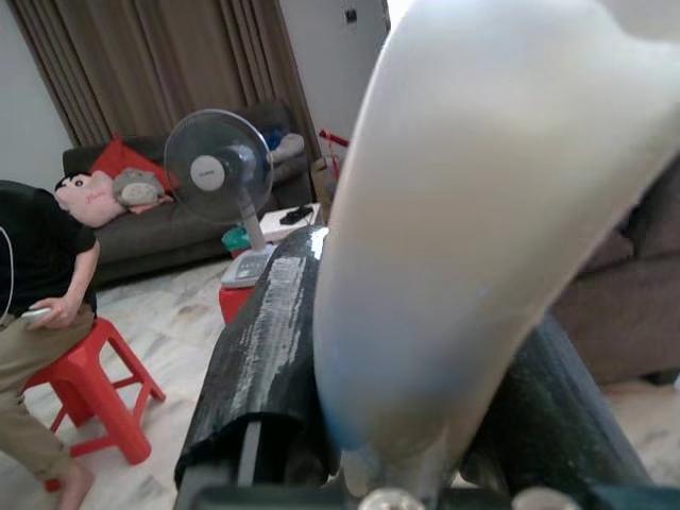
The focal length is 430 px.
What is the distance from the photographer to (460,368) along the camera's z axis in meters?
0.069

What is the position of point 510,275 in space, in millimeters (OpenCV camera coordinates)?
(25, 4, 62)

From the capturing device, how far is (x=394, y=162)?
6.4cm

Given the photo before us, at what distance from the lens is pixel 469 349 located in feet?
0.220

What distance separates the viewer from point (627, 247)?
91.1cm

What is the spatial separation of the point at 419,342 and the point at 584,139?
37 mm

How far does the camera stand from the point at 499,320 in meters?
0.065

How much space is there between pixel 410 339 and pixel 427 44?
0.044m

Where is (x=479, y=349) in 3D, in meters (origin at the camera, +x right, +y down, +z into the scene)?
(0.022, 0.016, 0.068)

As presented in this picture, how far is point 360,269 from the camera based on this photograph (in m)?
0.069

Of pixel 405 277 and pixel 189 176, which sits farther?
pixel 189 176

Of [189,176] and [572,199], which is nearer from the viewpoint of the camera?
[572,199]

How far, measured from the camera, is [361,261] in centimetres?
6.9

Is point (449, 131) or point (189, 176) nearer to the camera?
point (449, 131)

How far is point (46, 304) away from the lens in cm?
111.1
